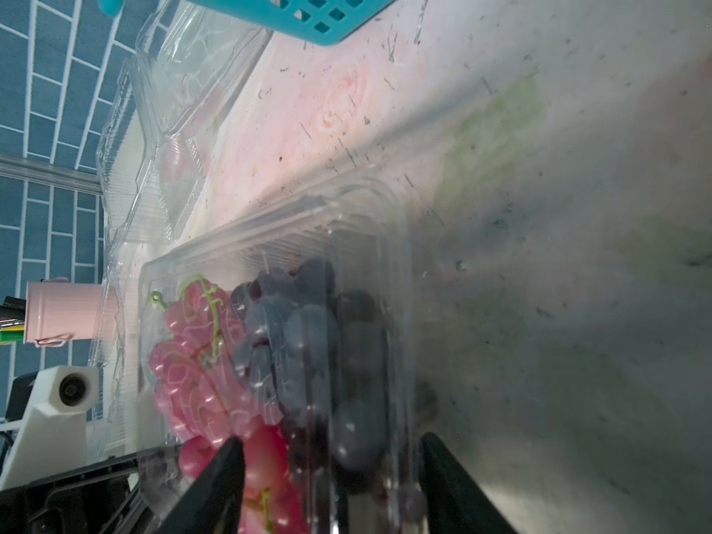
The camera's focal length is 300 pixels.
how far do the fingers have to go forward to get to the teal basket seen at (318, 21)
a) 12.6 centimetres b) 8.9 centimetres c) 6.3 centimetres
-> a
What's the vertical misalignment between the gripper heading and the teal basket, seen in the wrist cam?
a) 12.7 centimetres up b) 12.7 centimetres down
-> a
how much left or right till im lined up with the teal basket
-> 0.4 centimetres left.
